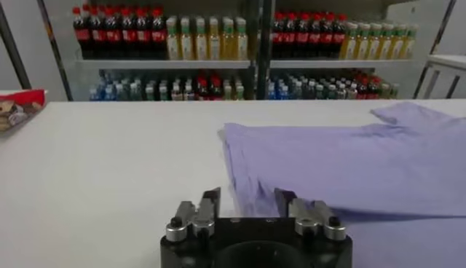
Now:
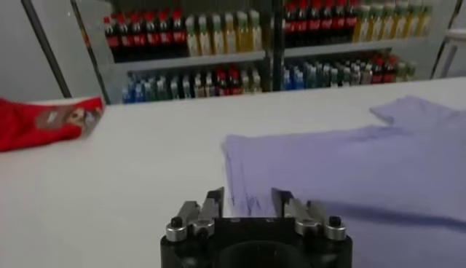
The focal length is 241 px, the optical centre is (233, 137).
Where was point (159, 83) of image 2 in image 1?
[132, 85]
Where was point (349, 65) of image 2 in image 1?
[335, 82]
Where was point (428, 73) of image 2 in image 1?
[411, 96]
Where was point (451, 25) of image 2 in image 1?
[433, 50]
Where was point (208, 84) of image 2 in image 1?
[187, 91]
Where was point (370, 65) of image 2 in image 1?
[355, 84]
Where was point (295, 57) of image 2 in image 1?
[281, 70]
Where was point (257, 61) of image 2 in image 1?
[241, 72]
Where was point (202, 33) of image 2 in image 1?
[184, 35]
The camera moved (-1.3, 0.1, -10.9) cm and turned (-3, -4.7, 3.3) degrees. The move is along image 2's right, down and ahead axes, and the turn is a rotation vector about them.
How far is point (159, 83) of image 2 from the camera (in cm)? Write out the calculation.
Match in image 1: (132, 85)
Lens distortion: small
Without the rotation = (132, 85) rotated by (3, 4.7, -3.3) degrees = (150, 79)
Parallax in x = 150 - 159 = -9 px, too small to triangulate
Depth ~ 142.2 cm
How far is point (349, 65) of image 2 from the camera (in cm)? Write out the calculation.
Match in image 1: (335, 82)
Lens distortion: small
Without the rotation = (335, 82) rotated by (3, 4.7, -3.3) degrees = (357, 59)
Parallax in x = 357 - 349 = 8 px, too small to triangulate
Depth ~ 155.6 cm
